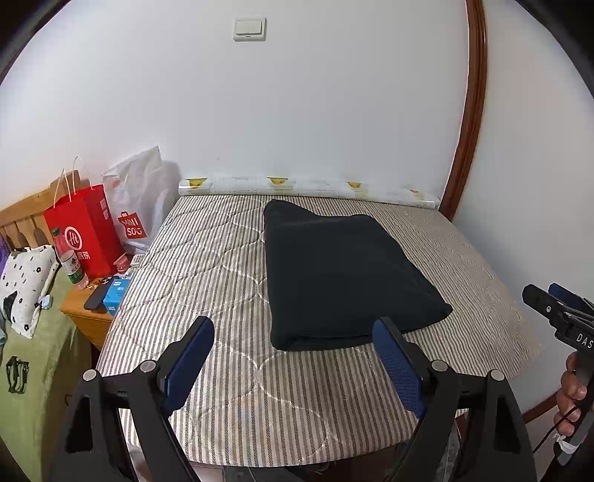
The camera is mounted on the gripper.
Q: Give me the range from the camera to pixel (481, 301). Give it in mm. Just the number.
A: 356
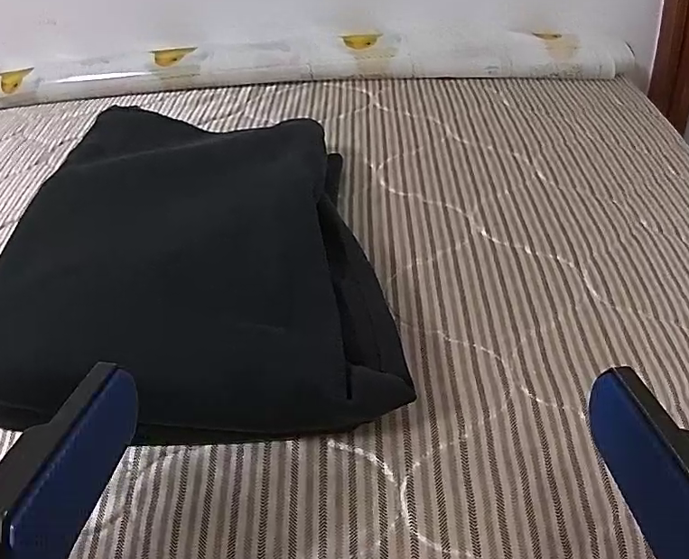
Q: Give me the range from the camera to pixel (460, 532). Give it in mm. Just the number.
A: 278
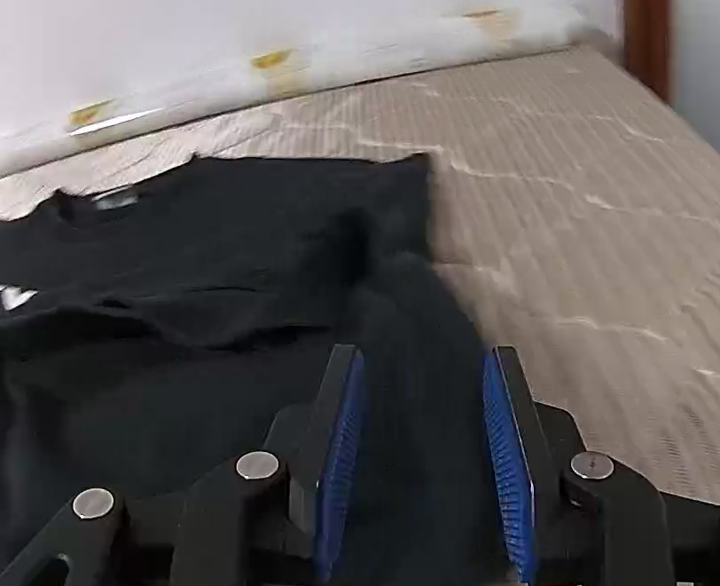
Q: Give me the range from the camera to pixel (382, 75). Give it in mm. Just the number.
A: 566
